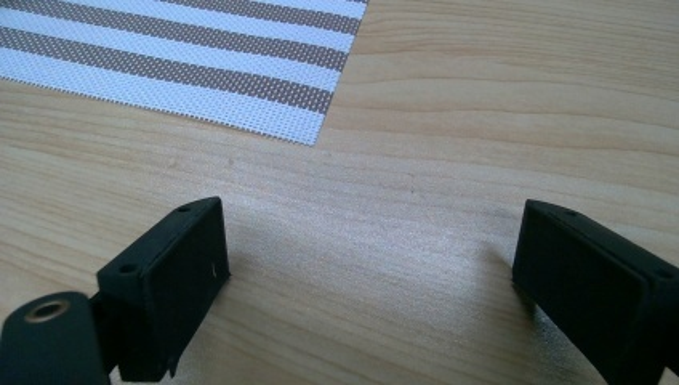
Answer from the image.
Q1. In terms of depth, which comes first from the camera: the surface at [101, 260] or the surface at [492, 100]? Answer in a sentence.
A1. The nearer one is the surface at [101, 260].

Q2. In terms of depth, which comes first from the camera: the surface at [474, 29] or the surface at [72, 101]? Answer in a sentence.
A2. The nearer one is the surface at [72, 101].

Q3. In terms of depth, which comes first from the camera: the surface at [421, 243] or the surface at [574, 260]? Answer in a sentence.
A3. The nearer one is the surface at [574, 260].

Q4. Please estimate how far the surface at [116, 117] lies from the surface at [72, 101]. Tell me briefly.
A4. Close to 0.021 meters.

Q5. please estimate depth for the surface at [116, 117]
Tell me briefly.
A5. 0.128 meters or so.

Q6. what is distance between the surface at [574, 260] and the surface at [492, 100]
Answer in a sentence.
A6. My estimate is 0.080 meters.

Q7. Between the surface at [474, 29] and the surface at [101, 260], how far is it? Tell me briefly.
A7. Just about 0.168 meters.

